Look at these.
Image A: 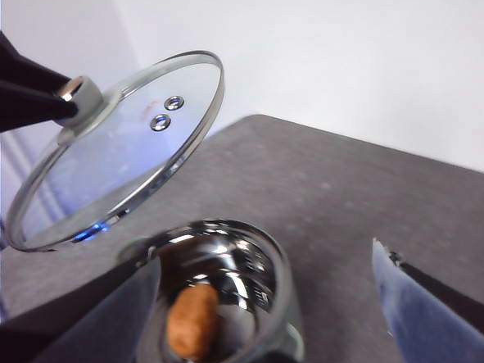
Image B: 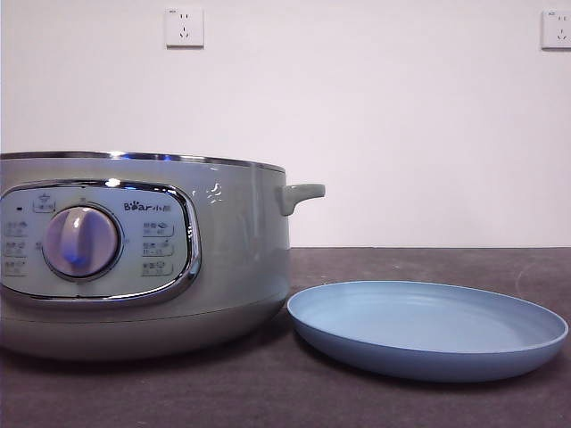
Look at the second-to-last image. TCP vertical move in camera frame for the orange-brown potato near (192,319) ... down
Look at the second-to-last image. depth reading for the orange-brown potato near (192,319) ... 43.7 cm
